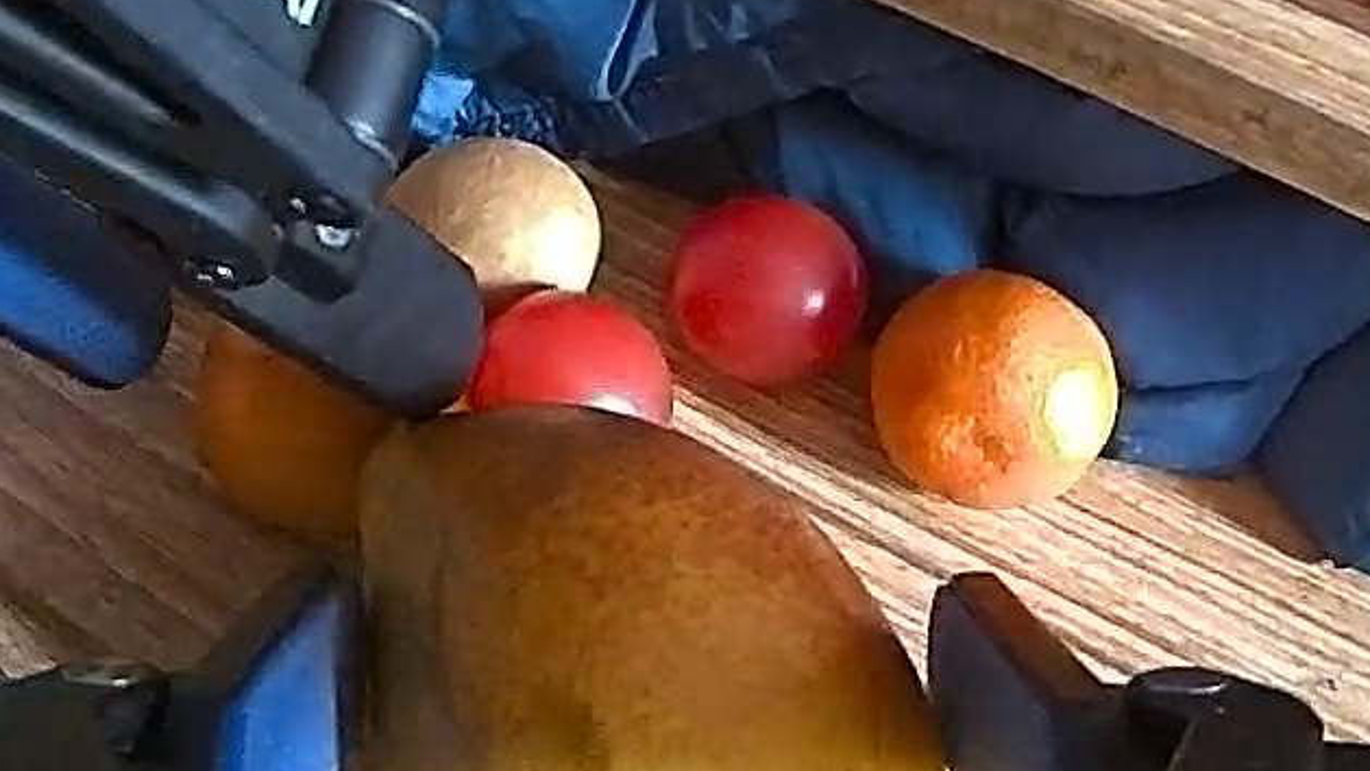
Question: If we cropped this photo down to only its left half, would the orange at (x=996, y=386) still be in it? Answer in JSON.
Answer: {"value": "no"}

Question: Were the photo printed and hung upside down on a wall, which of the yellow-brown pear or the orange at (x=996, y=386) would be seen nearer the ceiling? Answer in JSON.
Answer: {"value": "the yellow-brown pear"}

Question: Someone faces the lens and wants the orange at (x=996, y=386). Starting from the yellow-brown pear, which way should they reach, their left or right? Answer in JSON.
Answer: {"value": "left"}

Question: If the orange at (x=996, y=386) and the yellow-brown pear were towed in a line straight toward the camera, would the yellow-brown pear be in front? Answer in JSON.
Answer: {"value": "yes"}

